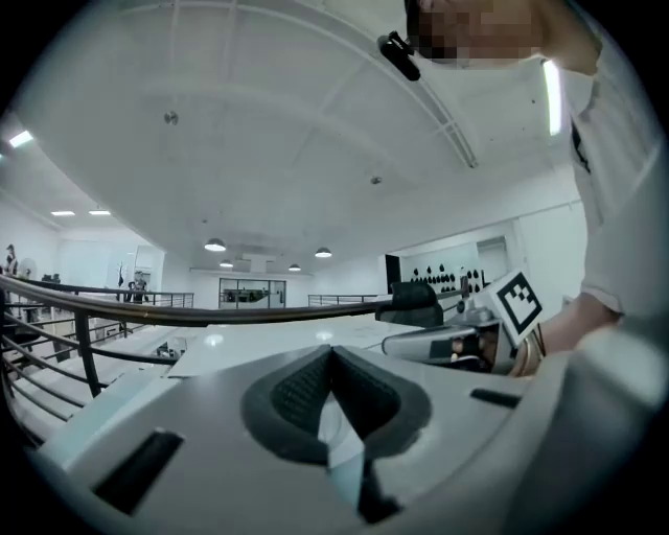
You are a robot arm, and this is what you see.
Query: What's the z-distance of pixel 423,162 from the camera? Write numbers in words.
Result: two hundred seventy-five centimetres
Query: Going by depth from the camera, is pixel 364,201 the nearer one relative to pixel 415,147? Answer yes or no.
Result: no
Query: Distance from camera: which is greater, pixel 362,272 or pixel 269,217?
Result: pixel 362,272
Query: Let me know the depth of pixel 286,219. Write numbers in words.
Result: four hundred eighty-eight centimetres
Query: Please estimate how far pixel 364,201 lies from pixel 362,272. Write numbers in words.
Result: two hundred forty-five centimetres
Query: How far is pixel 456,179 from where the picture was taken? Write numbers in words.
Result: two hundred seventy-four centimetres
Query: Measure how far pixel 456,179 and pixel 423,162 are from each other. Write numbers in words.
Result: eighty-six centimetres
